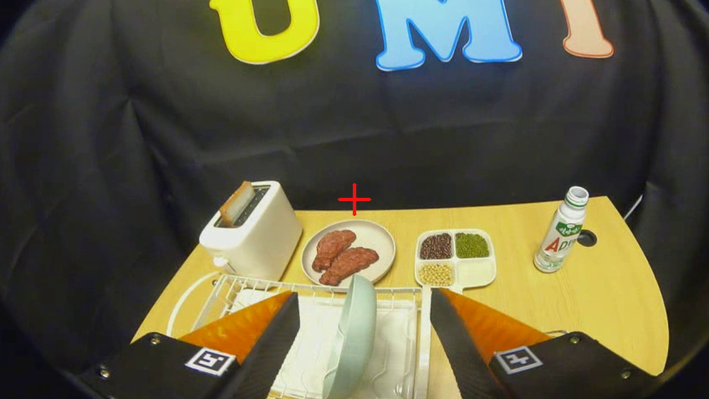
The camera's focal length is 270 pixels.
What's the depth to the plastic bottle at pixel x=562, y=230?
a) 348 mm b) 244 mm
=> a
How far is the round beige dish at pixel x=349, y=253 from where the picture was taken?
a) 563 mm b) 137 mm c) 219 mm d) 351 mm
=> a
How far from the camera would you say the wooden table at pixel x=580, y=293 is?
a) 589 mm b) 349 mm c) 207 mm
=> b
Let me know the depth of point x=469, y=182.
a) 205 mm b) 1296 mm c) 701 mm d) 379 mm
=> c
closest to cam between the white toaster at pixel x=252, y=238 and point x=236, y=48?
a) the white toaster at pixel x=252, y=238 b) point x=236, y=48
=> a
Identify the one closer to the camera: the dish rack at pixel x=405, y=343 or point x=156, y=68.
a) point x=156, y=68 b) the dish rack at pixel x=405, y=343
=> b
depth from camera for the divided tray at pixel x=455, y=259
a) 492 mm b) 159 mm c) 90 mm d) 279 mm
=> a
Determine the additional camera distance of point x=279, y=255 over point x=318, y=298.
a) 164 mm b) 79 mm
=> b
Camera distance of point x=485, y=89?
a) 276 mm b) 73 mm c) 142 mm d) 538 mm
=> d
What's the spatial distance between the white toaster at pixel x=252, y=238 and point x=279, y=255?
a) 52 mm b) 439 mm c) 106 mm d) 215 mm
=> c
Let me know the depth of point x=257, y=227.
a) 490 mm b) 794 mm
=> a
